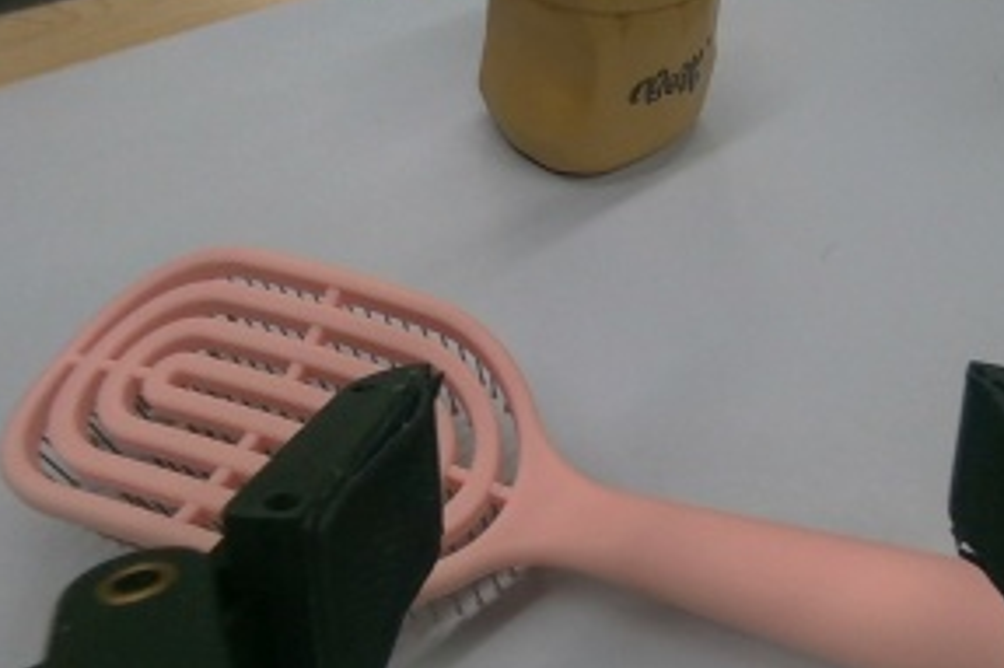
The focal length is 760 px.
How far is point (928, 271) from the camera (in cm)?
25.6
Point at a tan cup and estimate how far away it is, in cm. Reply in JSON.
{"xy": [603, 12], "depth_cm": 22.4}
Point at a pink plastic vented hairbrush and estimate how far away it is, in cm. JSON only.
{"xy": [211, 358], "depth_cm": 17.0}
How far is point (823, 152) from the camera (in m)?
0.293
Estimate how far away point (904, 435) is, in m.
0.213
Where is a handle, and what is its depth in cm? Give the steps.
Position in the image: (890, 610)
Edges: (767, 637), (805, 528)
Span in pixels = sqrt((805 - 767)^2 + (637 - 528)^2) = 115 px
Real span ≈ 2.4 cm
Depth = focal length * real span / span in pixels = 760 * 2.4 / 115 = 15.9 cm
